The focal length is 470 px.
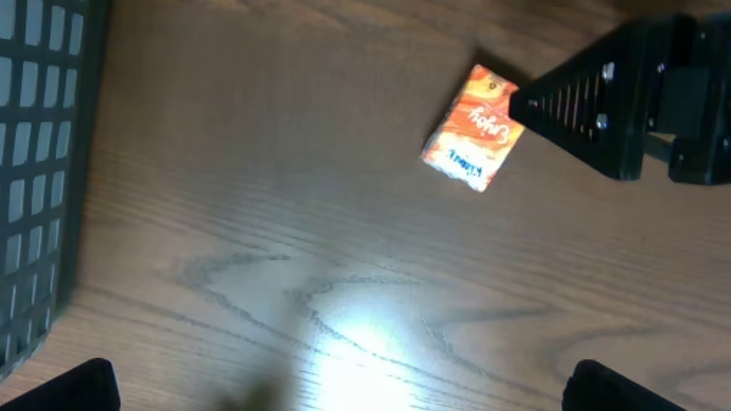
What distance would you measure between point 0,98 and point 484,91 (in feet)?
0.96

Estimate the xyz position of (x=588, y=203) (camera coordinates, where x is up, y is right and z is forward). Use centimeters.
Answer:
(0.1, 17.0, 36.5)

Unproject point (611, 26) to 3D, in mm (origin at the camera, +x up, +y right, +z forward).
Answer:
(128, 175, 346)

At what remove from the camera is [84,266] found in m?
0.39

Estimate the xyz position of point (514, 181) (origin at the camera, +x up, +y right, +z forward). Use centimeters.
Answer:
(1.8, 11.4, 36.5)

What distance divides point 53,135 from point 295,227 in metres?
0.18

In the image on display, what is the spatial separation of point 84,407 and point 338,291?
1.006ft

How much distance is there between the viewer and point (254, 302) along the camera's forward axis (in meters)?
0.39

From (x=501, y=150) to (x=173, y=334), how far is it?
309mm

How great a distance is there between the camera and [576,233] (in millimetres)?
369

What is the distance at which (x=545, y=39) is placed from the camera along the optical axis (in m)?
0.35

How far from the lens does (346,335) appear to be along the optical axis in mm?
389

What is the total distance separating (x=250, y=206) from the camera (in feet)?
1.23

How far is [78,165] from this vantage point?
13.96 inches

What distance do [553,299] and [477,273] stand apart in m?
0.06

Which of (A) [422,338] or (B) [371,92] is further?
(A) [422,338]

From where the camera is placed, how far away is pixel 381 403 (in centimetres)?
39.7

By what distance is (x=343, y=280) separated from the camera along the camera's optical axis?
38.2 centimetres

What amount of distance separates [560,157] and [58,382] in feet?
1.16

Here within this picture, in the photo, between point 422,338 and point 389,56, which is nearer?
point 389,56

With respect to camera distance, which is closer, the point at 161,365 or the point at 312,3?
the point at 312,3
